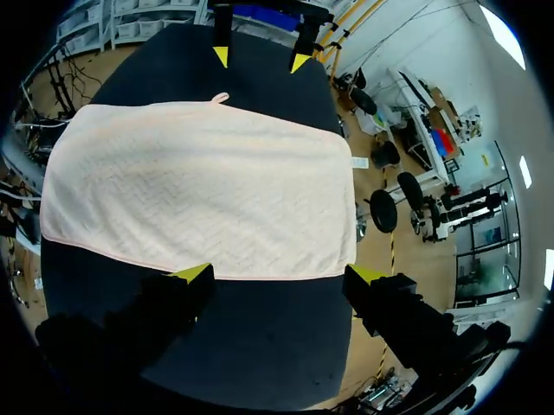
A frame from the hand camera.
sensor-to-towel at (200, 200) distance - 0.27 m
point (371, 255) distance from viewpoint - 1.39 m
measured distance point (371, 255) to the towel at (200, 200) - 1.51 m
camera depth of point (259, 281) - 0.28 m
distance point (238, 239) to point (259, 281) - 0.08 m
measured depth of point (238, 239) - 0.28 m
